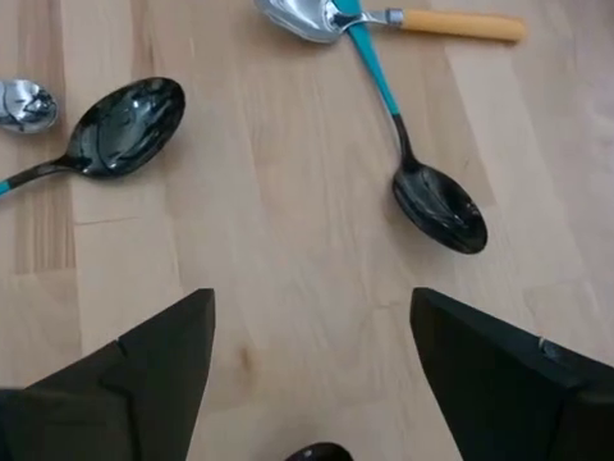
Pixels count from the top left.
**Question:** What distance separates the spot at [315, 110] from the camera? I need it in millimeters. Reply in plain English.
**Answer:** The spot at [315, 110] is at a depth of 241 millimeters.

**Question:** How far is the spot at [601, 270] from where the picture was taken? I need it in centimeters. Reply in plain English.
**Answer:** The camera is separated from the spot at [601, 270] by 25.5 centimeters.

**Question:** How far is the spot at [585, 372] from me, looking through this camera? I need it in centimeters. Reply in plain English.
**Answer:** From the lens, the spot at [585, 372] is about 6.6 centimeters away.

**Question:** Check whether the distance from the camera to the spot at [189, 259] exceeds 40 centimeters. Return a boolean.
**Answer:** false

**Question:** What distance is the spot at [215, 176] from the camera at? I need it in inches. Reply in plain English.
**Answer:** Seen from the camera, the spot at [215, 176] lies at a depth of 8.4 inches.

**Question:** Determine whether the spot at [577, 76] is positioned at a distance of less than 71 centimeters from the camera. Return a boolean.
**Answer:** true

